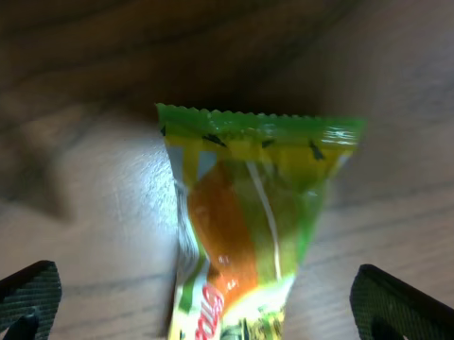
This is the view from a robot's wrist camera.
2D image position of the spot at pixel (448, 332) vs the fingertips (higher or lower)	lower
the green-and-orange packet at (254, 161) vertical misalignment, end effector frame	up 3.7 cm
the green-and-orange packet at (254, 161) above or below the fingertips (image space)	above
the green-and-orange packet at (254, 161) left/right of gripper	right
